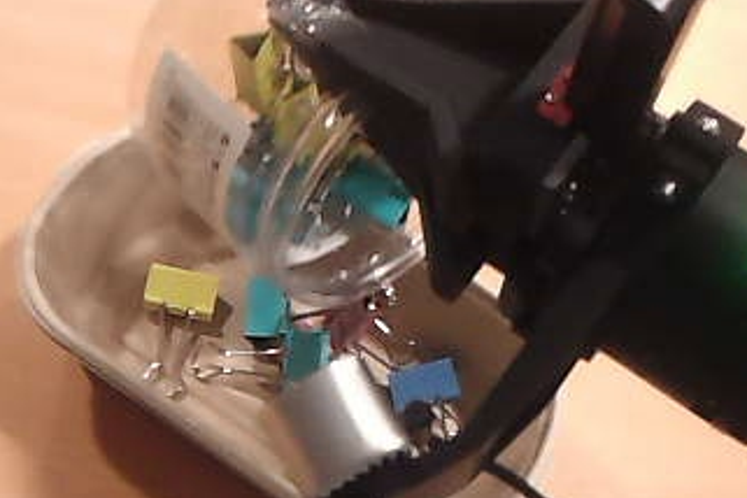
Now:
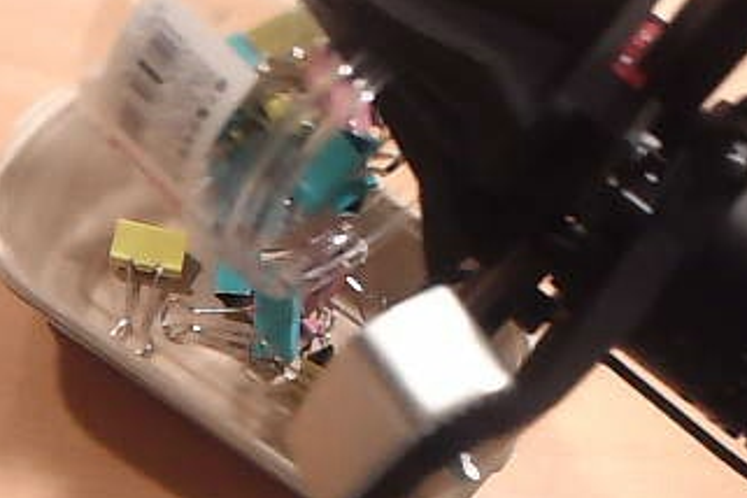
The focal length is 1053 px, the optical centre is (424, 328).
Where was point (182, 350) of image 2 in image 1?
[212, 391]
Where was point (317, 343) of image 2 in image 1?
hidden
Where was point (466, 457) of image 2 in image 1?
moved
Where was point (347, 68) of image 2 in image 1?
moved
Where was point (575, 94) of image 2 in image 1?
moved
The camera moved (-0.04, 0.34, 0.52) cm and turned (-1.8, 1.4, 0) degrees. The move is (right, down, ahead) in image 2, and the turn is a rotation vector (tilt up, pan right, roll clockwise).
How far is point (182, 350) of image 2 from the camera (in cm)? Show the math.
In image 1: (212, 391)
Lens distortion: small
With the camera's turn undone = (212, 391) rotated by (1.8, -1.4, 0) degrees = (185, 358)
Parallax in y = 358 - 350 = 8 px, too small to triangulate
Depth by eye ~ 37.4 cm
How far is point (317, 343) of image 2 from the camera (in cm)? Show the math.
In image 1: hidden, so can't triangulate
Depth by eye ~ 37.8 cm
